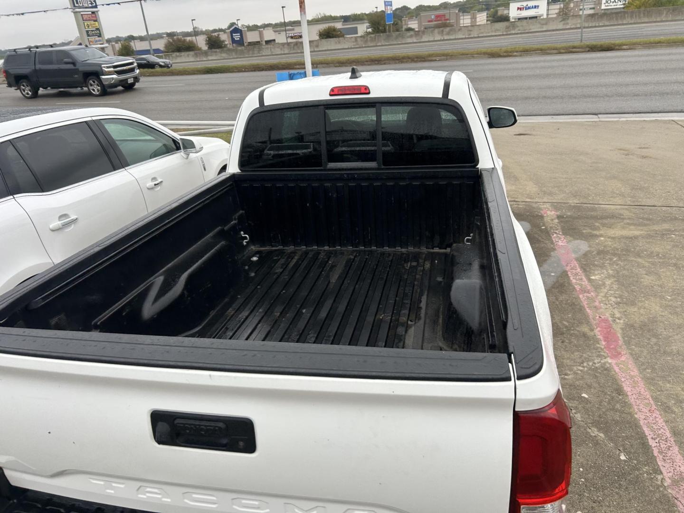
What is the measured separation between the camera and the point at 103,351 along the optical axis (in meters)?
1.51

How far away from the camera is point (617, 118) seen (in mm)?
11000

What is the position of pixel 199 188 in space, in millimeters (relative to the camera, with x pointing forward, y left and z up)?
(3359, 950, 451)

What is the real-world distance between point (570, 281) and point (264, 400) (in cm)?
403

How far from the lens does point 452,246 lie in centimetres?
341

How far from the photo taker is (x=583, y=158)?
8336mm

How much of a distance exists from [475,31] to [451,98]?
3565 centimetres

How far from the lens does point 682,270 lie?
468cm

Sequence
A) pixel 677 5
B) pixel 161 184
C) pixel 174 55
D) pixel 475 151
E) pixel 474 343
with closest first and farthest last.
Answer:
pixel 474 343 < pixel 475 151 < pixel 161 184 < pixel 677 5 < pixel 174 55

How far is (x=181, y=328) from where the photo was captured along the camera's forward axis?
2.99 meters

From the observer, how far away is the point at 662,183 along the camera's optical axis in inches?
272

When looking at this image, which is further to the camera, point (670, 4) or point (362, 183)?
point (670, 4)

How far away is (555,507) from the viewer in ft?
4.91

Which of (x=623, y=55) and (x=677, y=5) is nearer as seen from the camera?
(x=623, y=55)

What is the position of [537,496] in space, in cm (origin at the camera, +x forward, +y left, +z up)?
(143, -55, -68)

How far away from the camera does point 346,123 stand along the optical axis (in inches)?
150

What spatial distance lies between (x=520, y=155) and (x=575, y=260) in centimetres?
428

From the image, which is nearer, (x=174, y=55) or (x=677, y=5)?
(x=677, y=5)

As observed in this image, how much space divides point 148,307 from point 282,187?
5.10 feet

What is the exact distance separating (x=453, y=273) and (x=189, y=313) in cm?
159

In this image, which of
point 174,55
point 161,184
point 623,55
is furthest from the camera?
point 174,55

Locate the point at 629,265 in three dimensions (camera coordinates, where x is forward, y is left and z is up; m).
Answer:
(4.87, -2.77, -0.08)

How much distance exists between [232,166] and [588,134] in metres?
8.38
